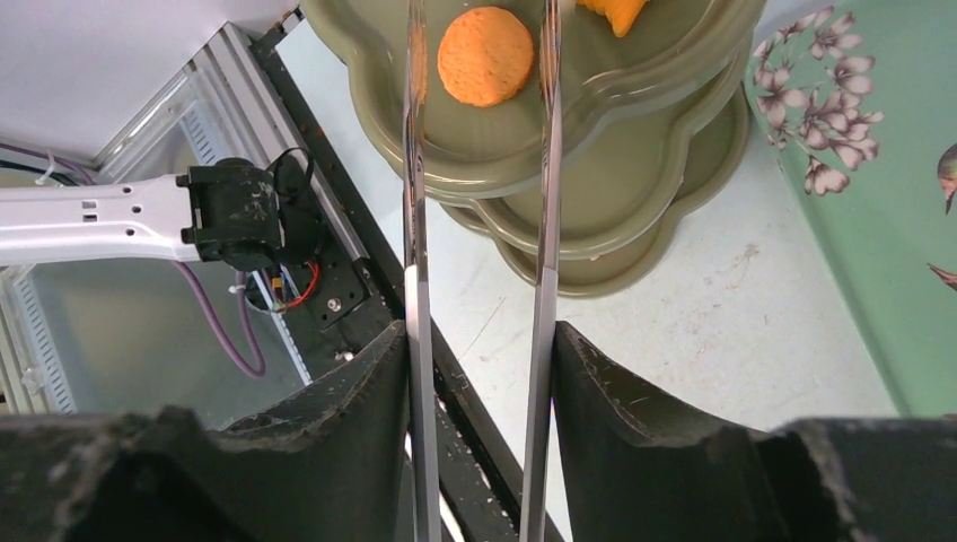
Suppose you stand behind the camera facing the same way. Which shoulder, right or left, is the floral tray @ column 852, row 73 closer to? right
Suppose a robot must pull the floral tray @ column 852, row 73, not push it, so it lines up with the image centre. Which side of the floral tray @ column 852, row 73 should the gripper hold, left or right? left
